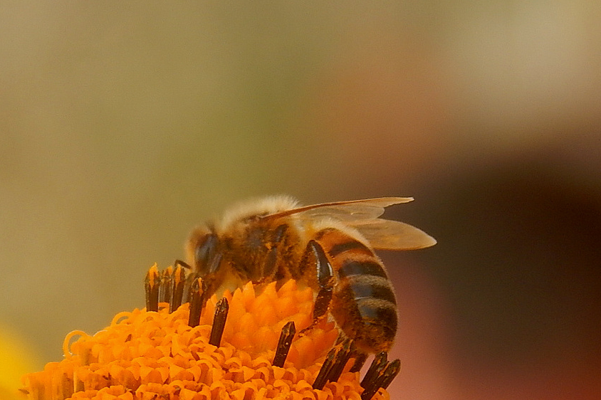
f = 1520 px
Looking at this photo, what's the depth of the honey bee seen at 312,259 (cm)? Roughly is fine.
8 cm.
Where along the depth axis is the spot at 201,333, counting from the camera (cm)? Roughly is fine.
8 cm.
Could you work out the distance between the spot at 314,378 and the honey bee seen at 312,259 (cm)? Roughly is fine.
1 cm.
What depth does the camera see the spot at 70,395 at (cm)? Roughly is fine.
8 cm.
What's the range from the camera to the spot at 298,373 (cm)? Roughly is fine.
8 cm.
How far away does the spot at 314,378 sit from the point where this was shot (cm)? Roughly is fine.
8 cm.
